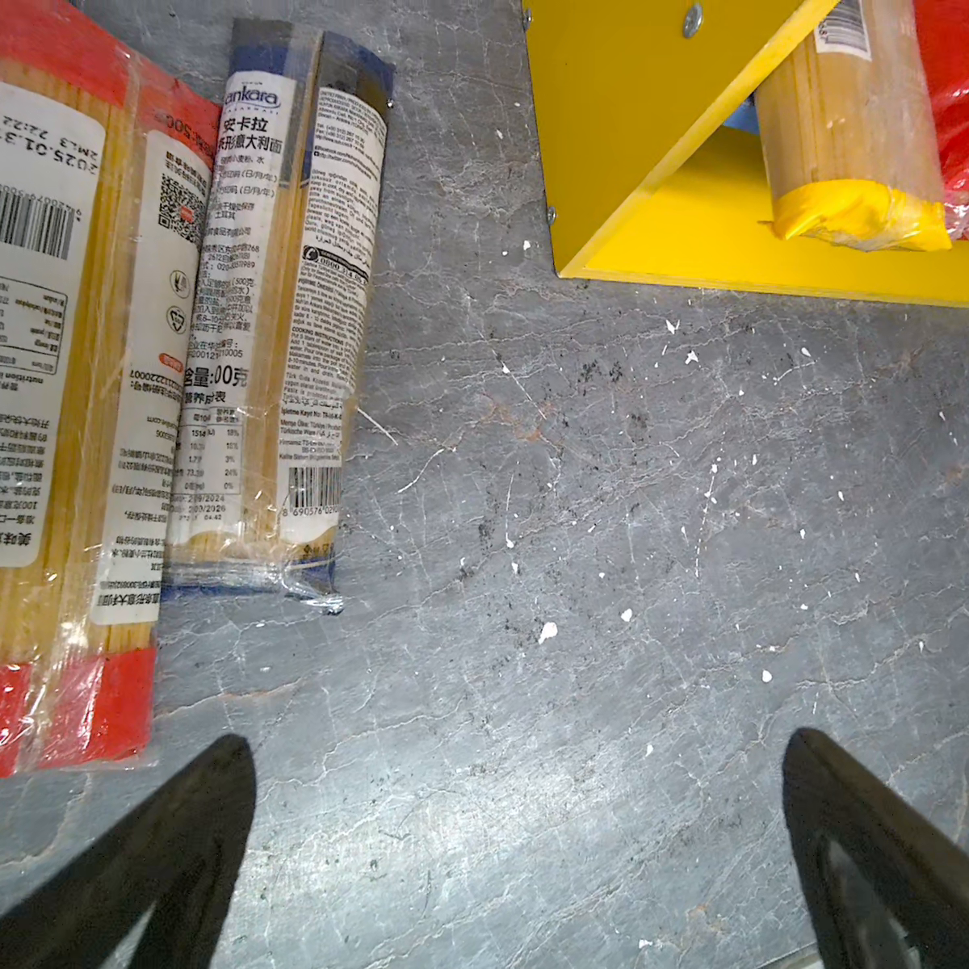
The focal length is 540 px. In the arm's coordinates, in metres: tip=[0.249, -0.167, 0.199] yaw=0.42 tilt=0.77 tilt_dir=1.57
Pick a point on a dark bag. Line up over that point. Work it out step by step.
Dark bag: at (285, 292)
Going straight down, the gripper lands at: (372, 658)
Gap right in the picture ≈ -0.052 m
Gap up in the picture ≈ 0.151 m
Picture right, in the arm's axes = (cos(yaw), sin(yaw)) = (cos(0.42), sin(0.42)) = (0.913, 0.408)
Picture up, in the arm's axes = (-sin(yaw), cos(yaw)) = (-0.408, 0.913)
Move = gap right × picture right + gap up × picture up = -0.052 × (0.913, 0.408) + 0.151 × (-0.408, 0.913) = (-0.109, 0.117) m
Goal = tip + move = (0.249, -0.167) + (-0.109, 0.117) = (0.140, -0.050) m
Length of the move = √((-0.109)² + 0.117²) = 0.160 m
Lined up before moving (within 0.02 m)? 0.160 ≥ 0.02, so no
